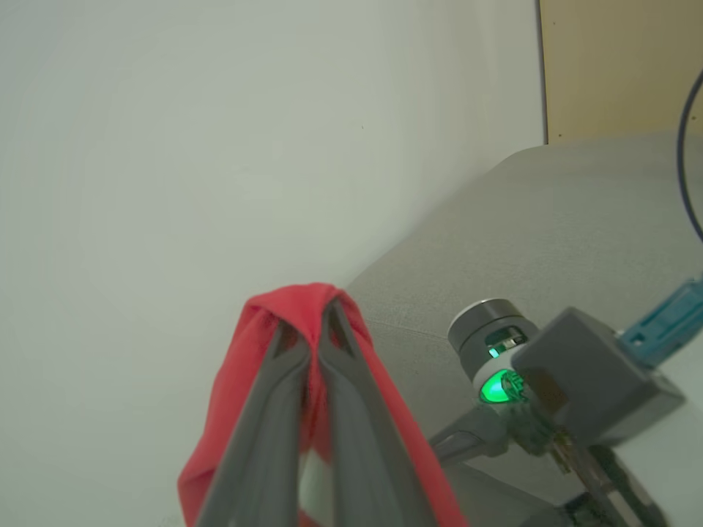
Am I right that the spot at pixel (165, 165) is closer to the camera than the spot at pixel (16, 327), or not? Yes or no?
no

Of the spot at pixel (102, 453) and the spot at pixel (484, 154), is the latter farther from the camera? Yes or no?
yes

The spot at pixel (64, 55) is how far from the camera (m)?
0.403 m

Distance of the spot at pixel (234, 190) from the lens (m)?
0.606 m

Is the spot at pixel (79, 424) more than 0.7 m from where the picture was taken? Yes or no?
no

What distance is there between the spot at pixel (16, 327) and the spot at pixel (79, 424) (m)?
0.166 m

